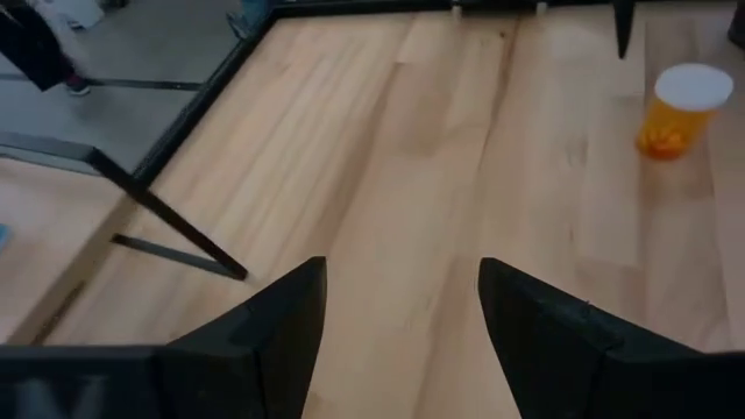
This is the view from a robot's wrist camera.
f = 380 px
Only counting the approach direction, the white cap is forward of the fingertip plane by 202mm.
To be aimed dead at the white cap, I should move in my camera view up.
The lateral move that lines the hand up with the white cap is 231mm to the right.
